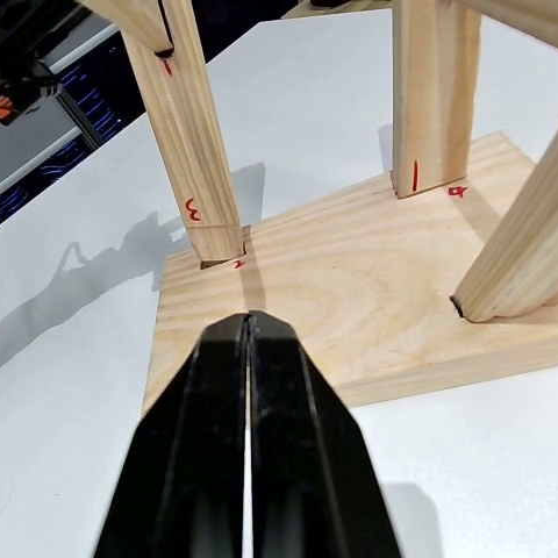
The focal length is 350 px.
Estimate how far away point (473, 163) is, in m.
0.201
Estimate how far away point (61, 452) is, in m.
0.238
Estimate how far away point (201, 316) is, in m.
0.207
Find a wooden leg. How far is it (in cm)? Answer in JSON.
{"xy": [436, 31], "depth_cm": 15.9}
